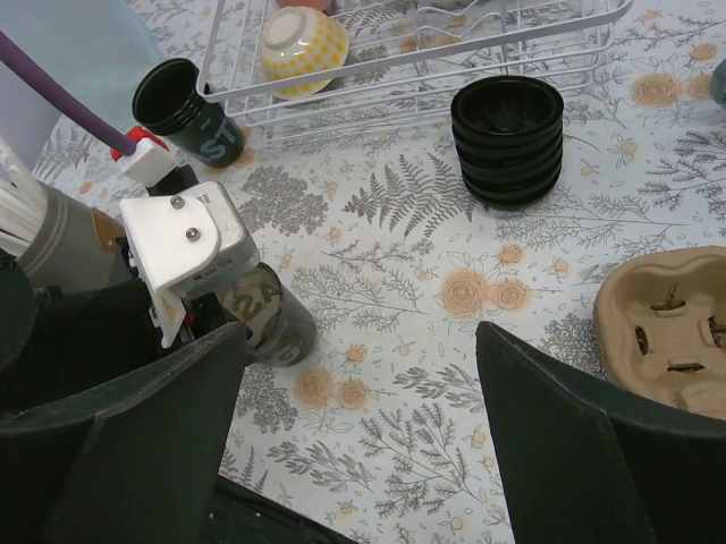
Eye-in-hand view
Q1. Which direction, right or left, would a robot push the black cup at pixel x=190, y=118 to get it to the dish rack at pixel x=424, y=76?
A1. Right.

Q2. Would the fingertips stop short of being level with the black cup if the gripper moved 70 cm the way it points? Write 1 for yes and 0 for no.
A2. 0

